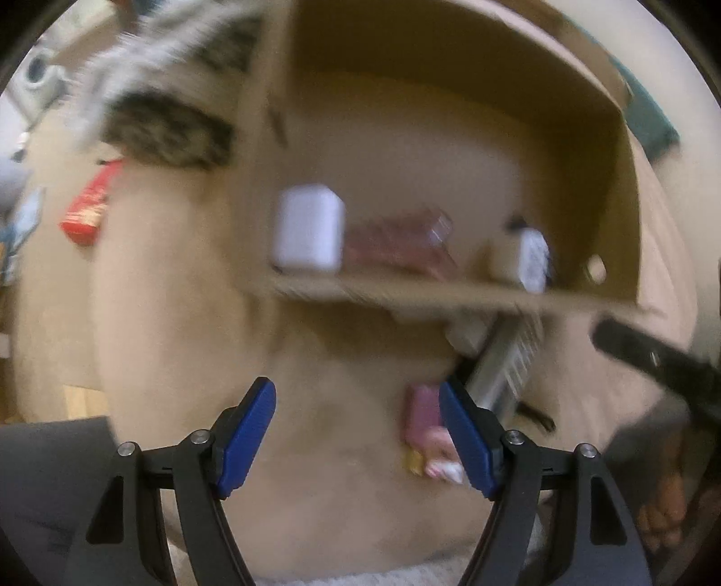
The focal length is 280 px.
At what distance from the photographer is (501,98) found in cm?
17.2

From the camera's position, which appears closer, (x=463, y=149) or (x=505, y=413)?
(x=505, y=413)

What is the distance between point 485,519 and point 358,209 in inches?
10.92

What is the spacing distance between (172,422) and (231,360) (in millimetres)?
66

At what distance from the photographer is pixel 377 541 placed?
15.3 centimetres

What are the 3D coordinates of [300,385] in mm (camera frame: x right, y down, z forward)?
(-36, 50, 168)

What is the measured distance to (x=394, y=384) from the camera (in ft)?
0.587

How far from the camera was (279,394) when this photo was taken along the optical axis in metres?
0.165

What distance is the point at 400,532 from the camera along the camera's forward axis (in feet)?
0.514

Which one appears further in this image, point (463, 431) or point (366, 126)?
point (366, 126)

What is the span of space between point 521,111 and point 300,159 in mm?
215

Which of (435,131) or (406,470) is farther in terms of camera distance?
(435,131)

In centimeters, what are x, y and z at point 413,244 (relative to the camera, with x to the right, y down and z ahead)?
(4.0, -4.5, 19.2)

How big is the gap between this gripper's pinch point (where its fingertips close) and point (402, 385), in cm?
6.1

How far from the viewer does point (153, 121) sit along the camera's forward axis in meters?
0.140

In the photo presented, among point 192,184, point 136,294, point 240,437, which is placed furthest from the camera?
point 192,184

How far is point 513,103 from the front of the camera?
0.174 metres

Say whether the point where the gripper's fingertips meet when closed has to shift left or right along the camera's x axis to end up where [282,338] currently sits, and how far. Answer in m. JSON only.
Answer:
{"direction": "left", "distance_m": 0.048}

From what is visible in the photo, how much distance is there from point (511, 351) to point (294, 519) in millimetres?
191

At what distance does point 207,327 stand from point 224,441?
115 millimetres

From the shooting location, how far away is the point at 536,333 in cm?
18.8

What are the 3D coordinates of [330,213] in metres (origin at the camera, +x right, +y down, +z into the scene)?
(-0.016, -0.057, 0.162)

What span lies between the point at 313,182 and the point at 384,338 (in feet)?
0.395

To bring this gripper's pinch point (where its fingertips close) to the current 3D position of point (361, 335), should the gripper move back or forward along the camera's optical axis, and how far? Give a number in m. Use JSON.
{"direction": "forward", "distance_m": 0.051}

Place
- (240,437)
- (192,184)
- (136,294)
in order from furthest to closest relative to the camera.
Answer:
(192,184)
(136,294)
(240,437)

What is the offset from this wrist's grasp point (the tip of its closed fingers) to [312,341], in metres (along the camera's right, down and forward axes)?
(-0.029, -0.012, 0.045)

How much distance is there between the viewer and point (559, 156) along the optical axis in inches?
8.21
